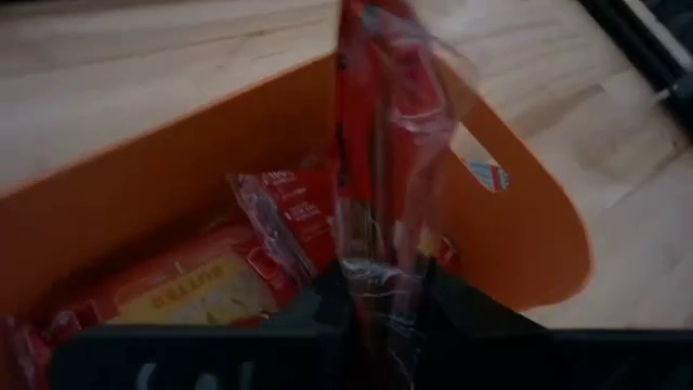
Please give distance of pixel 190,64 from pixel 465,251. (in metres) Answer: Around 0.268 metres.
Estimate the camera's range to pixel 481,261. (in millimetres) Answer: It's 252 millimetres away.
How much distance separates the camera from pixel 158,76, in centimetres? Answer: 27.6 centimetres, roughly.
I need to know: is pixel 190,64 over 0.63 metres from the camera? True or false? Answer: False.
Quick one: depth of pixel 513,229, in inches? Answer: Close to 9.0 inches.
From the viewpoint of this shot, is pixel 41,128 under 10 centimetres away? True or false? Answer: False.
